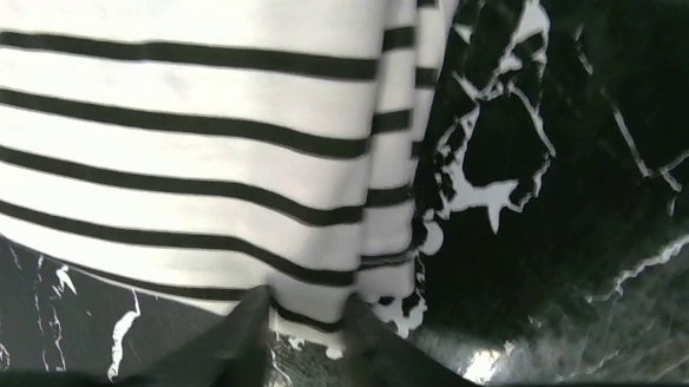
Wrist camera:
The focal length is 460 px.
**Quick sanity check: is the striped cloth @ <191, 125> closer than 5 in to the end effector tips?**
yes

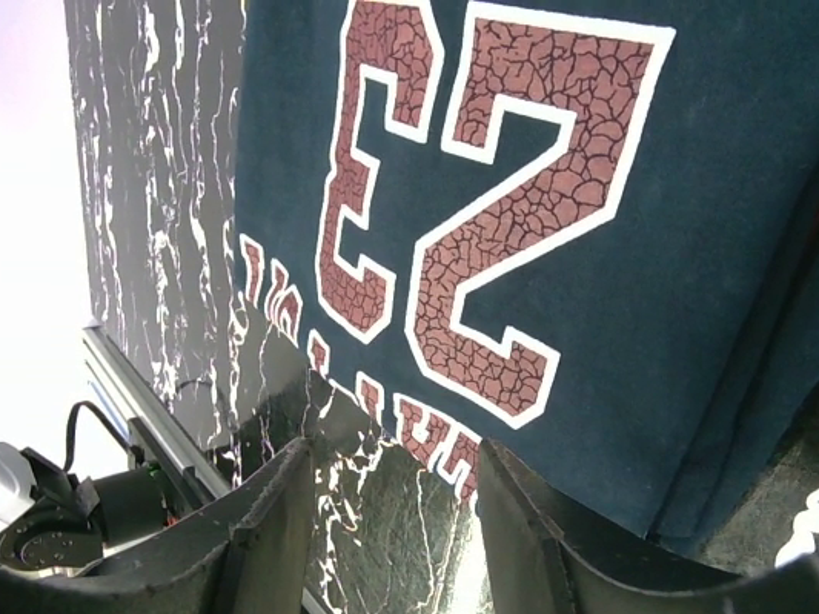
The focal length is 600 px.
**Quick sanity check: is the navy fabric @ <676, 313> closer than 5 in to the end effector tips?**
yes

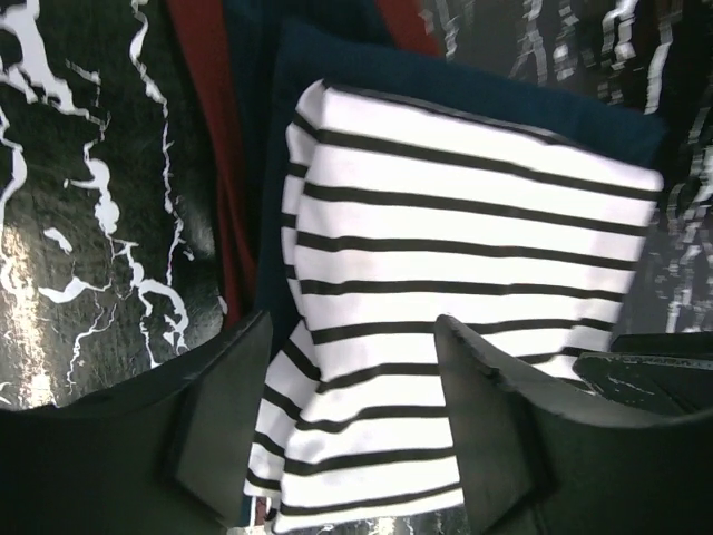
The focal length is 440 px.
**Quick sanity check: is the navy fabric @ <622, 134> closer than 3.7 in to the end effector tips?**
no

